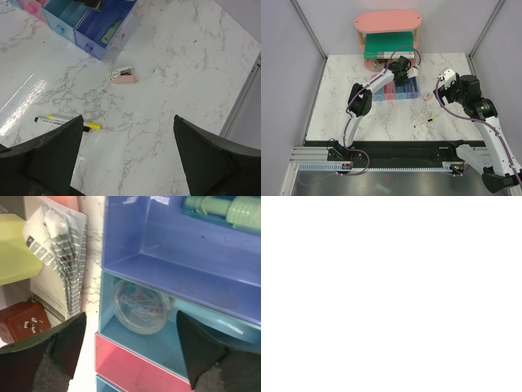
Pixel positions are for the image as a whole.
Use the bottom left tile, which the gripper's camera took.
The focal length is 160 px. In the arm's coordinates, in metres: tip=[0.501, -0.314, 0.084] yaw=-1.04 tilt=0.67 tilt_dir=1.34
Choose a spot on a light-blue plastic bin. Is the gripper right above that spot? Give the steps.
Light-blue plastic bin: at (163, 349)
Spot straight below the gripper: (140, 306)
Error right in the image ≈ 0.030 m
Error up in the image ≈ -0.037 m
Image right, in the arm's axes = (cos(yaw), sin(yaw)) = (cos(-1.04), sin(-1.04)) = (0.506, -0.862)
Image up, in the arm's axes = (-sin(yaw), cos(yaw)) = (0.862, 0.506)
Move = error right × image right + error up × image up = 0.030 × (0.506, -0.862) + (-0.037) × (0.862, 0.506) = (-0.017, -0.045) m
Goal = tip + move = (0.501, -0.314) + (-0.017, -0.045) = (0.484, -0.359) m
Distance to move = √((-0.017)² + (-0.045)²) = 0.048 m
Lined up (within 0.02 m)? 0.048 ≥ 0.02, so no
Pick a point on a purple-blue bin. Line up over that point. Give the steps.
Purple-blue bin: at (183, 269)
Spot straight below the gripper: (140, 306)
Error right in the image ≈ 0.033 m
Error up in the image ≈ 0.036 m
Image right, in the arm's axes = (cos(yaw), sin(yaw)) = (cos(-1.04), sin(-1.04)) = (0.506, -0.862)
Image up, in the arm's axes = (-sin(yaw), cos(yaw)) = (0.862, 0.506)
Move = error right × image right + error up × image up = 0.033 × (0.506, -0.862) + 0.036 × (0.862, 0.506) = (0.048, -0.010) m
Goal = tip + move = (0.501, -0.314) + (0.048, -0.010) = (0.549, -0.324) m
Distance to move = √(0.048² + (-0.010)²) = 0.049 m
Lined up already (within 0.02 m)? 0.049 ≥ 0.02, so no
